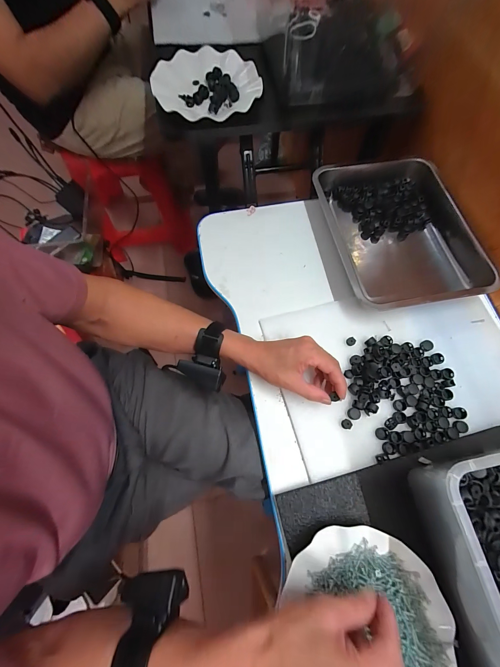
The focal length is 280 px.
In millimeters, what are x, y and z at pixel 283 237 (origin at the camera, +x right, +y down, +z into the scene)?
(63, -180, 516)

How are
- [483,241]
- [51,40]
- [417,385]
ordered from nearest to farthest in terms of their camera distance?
[417,385], [483,241], [51,40]

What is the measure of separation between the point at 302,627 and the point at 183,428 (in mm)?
265

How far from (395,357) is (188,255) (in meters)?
1.042

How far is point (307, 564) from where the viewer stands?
32.7cm

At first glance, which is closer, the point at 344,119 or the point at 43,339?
the point at 43,339

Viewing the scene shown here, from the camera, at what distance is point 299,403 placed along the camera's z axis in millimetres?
411

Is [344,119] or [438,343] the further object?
[344,119]

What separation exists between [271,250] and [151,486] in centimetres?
45.2

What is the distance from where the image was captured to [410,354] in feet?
1.415

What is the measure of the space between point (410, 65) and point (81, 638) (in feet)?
3.197

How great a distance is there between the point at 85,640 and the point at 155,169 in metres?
1.093

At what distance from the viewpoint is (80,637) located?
0.914ft

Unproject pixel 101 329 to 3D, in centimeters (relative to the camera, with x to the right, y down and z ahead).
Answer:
(-20.7, -0.5, 38.4)

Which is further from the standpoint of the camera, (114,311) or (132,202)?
(132,202)

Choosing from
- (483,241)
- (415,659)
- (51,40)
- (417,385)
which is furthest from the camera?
(51,40)

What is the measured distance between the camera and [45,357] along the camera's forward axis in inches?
11.58

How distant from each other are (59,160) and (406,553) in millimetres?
1223

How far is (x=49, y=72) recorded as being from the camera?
1.983 feet

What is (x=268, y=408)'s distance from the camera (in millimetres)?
416

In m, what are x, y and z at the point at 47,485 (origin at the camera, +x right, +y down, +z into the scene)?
(-0.211, 0.157, 0.286)

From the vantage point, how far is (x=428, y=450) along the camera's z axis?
38.5 cm

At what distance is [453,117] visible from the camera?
53.3cm
